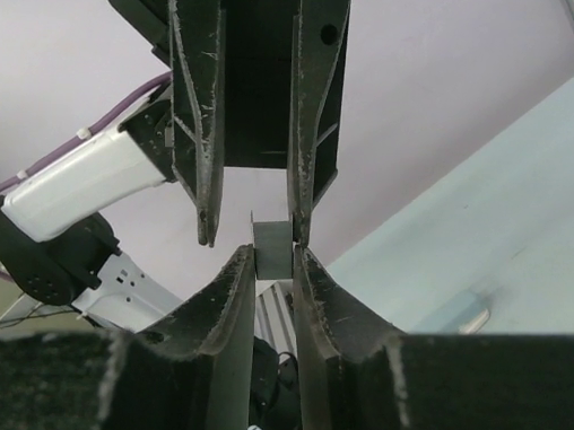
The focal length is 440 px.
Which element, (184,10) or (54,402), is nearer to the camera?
(54,402)

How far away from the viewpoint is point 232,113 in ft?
0.638

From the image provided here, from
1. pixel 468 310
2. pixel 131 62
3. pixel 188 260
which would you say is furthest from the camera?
pixel 188 260

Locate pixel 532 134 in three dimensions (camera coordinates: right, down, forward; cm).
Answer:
(39.6, -12.9, 71.1)

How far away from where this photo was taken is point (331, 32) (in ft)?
0.525

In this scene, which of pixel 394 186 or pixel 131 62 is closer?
pixel 131 62

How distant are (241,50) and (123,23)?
0.545 meters

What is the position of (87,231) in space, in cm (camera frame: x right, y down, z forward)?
(-20.3, 1.7, 44.6)

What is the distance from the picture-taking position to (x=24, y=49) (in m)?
0.628

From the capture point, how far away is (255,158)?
8.05 inches

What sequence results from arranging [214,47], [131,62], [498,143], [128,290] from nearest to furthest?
[214,47] < [128,290] < [131,62] < [498,143]

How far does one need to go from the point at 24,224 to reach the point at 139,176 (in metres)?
0.138

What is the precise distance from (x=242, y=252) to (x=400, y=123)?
27.64 inches

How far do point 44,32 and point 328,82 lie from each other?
63.7cm

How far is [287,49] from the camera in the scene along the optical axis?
0.611 feet

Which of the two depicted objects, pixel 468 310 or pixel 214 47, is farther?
pixel 468 310

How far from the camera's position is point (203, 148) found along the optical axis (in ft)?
0.489

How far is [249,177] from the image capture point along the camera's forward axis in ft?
2.536

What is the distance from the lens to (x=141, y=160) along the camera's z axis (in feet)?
1.101

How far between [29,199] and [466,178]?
640 mm

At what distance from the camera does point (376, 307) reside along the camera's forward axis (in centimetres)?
66.5

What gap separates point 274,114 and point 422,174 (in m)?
0.676

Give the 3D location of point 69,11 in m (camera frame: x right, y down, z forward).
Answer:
(-0.314, -0.294, 0.619)
